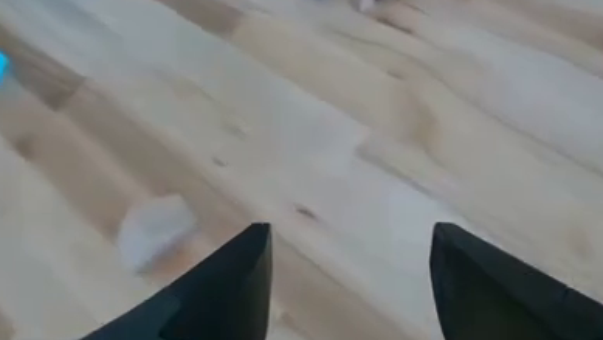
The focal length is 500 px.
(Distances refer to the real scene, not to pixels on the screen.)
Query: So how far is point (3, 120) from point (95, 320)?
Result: I get 0.210 m.
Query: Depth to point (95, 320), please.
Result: The camera is 0.352 m from point (95, 320).
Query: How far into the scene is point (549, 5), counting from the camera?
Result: Around 0.356 m.
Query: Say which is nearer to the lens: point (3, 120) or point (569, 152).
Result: It's point (569, 152).
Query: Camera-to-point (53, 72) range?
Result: That's 0.449 m.
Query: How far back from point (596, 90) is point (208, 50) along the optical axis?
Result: 0.090 m behind.
